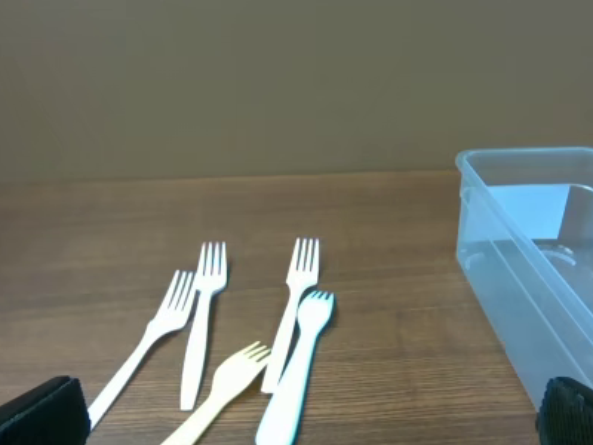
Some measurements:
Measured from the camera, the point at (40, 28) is 538 mm away.
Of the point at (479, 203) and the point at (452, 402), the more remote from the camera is the point at (479, 203).
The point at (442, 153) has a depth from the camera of 613 mm.
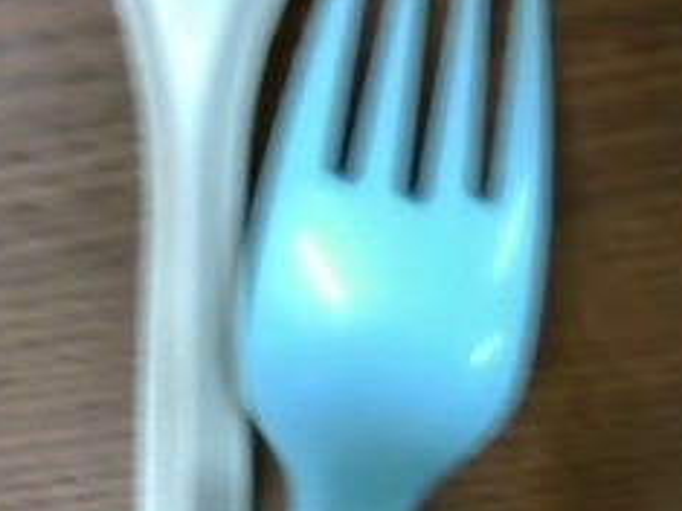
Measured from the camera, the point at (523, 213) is 87 mm away.
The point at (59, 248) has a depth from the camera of 95 mm.
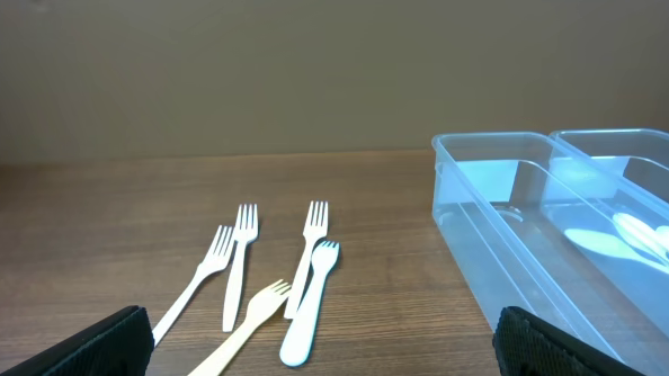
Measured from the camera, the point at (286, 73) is 558 mm away.
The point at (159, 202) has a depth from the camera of 486 mm.
